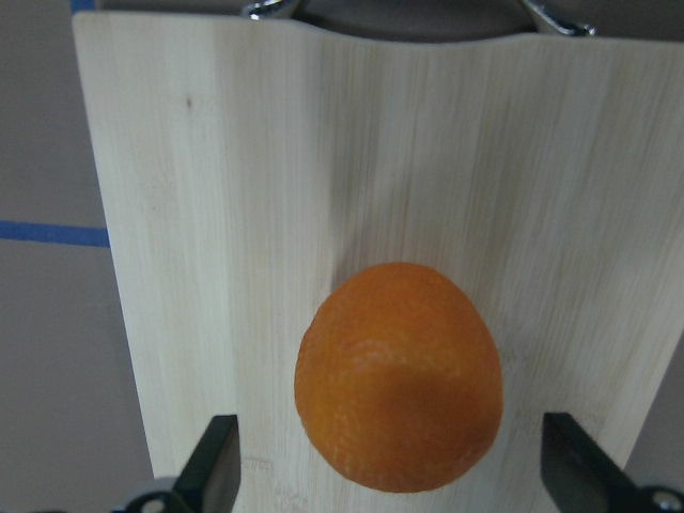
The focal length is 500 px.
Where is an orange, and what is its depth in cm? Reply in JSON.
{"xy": [398, 373], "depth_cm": 14.9}
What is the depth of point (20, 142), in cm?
21.3
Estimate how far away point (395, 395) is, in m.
0.149
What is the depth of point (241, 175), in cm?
19.7
